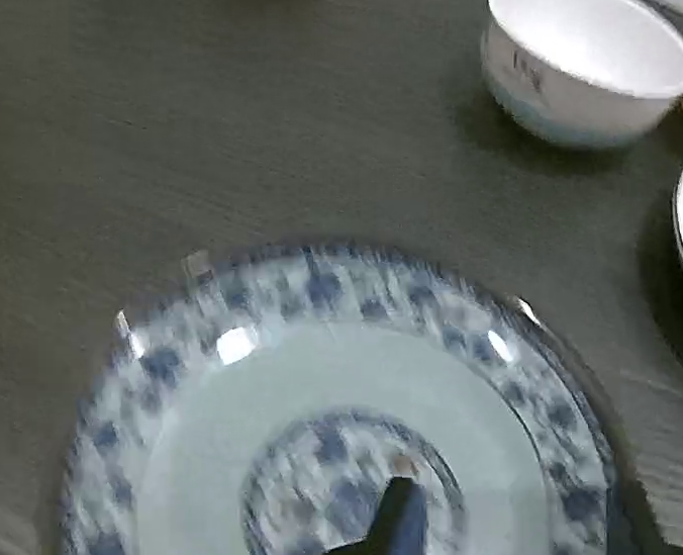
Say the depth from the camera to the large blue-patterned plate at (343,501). 199mm.
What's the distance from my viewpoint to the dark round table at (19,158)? 292mm.
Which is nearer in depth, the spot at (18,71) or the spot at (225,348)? The spot at (225,348).
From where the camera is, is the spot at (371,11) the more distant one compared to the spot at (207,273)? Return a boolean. True
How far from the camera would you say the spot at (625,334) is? 253mm.
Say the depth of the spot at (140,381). 212mm.
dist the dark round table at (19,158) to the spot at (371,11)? 232mm.
